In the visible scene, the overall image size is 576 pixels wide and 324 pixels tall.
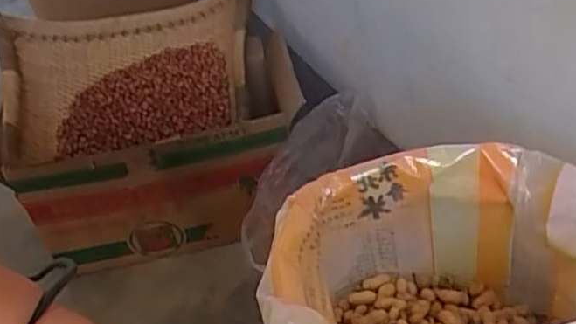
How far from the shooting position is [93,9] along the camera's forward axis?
156.8cm

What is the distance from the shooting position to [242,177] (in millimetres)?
995

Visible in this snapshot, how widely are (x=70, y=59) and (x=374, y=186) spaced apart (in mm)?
888

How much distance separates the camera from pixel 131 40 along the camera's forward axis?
1262 mm

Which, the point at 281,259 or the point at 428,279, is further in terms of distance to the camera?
the point at 428,279

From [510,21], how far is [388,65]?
327mm

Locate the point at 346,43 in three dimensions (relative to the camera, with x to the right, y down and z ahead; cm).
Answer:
(10.5, -21.3, 109.2)

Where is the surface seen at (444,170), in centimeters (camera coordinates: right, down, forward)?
(14.0, 0.8, 54.0)

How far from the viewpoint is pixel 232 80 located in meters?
1.12

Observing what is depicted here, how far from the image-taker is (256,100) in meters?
1.14

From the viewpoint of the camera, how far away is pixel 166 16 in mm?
1295

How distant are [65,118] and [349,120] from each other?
53.6 cm

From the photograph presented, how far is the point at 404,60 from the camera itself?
3.299ft

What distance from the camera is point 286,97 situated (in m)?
1.06

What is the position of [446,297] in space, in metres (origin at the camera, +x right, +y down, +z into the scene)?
(0.168, 0.144, 0.641)

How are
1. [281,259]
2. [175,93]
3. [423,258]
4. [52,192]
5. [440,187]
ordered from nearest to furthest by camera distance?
[281,259], [440,187], [423,258], [52,192], [175,93]

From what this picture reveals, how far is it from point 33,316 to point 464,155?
357mm

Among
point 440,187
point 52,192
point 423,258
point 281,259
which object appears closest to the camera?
point 281,259

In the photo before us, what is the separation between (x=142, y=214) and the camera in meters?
1.04

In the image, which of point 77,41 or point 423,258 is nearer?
point 423,258

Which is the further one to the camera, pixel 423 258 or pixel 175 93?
pixel 175 93

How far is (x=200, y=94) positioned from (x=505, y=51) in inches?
21.79

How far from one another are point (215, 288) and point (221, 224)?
4.35 inches
